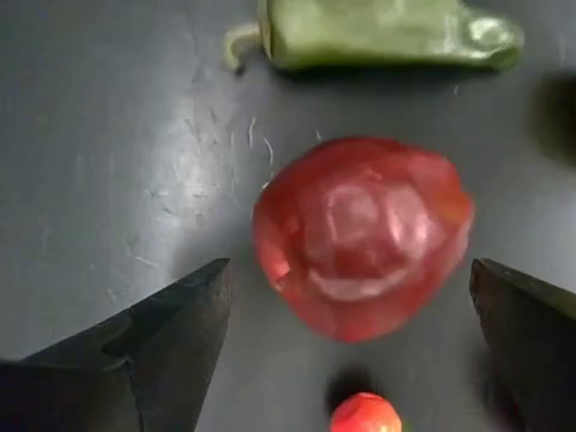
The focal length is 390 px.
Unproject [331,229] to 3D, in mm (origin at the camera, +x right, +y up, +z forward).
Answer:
(14, -4, 124)

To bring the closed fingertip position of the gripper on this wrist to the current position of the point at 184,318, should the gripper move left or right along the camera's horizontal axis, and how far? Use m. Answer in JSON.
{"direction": "left", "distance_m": 0.041}

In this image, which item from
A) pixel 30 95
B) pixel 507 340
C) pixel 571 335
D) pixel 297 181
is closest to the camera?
pixel 571 335

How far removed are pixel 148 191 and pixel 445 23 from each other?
0.152 meters

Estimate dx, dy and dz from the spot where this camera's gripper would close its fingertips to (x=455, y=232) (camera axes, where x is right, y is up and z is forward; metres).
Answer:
(0.039, 0.013, 0.027)

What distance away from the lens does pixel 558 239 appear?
19.7 cm

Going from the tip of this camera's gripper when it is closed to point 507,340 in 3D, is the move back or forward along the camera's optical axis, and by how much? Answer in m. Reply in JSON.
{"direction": "back", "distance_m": 0.022}

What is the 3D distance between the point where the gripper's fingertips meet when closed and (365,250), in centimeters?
1.7

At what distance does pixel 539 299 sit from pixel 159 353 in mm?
73

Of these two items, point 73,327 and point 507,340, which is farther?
point 73,327

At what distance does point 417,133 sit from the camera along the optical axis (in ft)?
0.630

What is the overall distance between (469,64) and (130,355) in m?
0.177

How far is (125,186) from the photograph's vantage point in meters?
0.188

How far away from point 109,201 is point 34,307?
59mm

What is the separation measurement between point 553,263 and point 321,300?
0.147 meters

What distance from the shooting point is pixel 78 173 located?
18.7 centimetres

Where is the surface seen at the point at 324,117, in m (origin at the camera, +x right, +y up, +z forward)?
(0.018, 0.048, 0.190)

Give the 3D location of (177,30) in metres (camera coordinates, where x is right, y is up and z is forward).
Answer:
(-0.051, 0.086, 0.186)

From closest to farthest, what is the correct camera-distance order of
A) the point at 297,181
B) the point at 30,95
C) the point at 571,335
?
1. the point at 571,335
2. the point at 297,181
3. the point at 30,95

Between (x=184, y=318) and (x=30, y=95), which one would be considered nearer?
(x=184, y=318)

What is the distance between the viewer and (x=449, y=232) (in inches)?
5.19

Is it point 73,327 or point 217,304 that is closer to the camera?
point 217,304

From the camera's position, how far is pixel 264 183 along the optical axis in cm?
19.0

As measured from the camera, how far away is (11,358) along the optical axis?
0.190 metres

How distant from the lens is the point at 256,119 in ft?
0.619

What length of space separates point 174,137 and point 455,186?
12.6 centimetres

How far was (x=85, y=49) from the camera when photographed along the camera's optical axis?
18.5 centimetres
